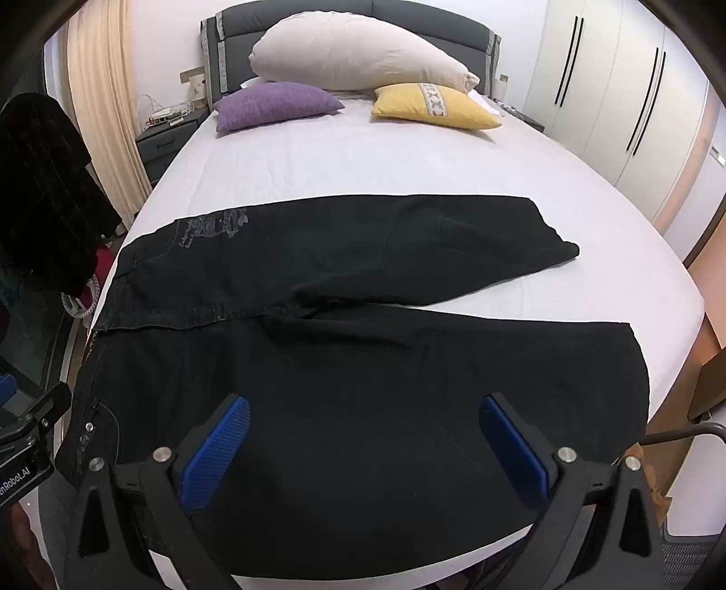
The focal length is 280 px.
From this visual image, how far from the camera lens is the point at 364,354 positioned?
256mm

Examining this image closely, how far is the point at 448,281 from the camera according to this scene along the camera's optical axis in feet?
1.06

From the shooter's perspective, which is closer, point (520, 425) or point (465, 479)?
point (520, 425)

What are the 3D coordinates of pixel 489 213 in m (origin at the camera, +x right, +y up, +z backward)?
(0.214, 0.167, -0.417)

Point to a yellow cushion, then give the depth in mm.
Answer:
(431, 106), 732 mm

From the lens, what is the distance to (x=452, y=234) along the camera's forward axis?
0.36 m

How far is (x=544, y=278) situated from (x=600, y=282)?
0.17m

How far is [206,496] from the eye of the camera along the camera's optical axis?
0.07 m

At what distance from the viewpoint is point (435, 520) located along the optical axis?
169mm

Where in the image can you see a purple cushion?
(277, 106)

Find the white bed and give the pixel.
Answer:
[386, 159]

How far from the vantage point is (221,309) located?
26.2cm

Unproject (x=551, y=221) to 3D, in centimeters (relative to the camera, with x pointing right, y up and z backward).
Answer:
(41.1, 19.8, -48.4)

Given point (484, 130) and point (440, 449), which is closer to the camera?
point (440, 449)

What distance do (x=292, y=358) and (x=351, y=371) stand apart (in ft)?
0.18

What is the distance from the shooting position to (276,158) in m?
0.55

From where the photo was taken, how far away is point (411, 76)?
34.84 inches

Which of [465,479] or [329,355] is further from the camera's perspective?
[329,355]

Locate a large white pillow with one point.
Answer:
[358, 52]

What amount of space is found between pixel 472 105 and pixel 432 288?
0.87m

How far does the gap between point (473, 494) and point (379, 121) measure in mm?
966
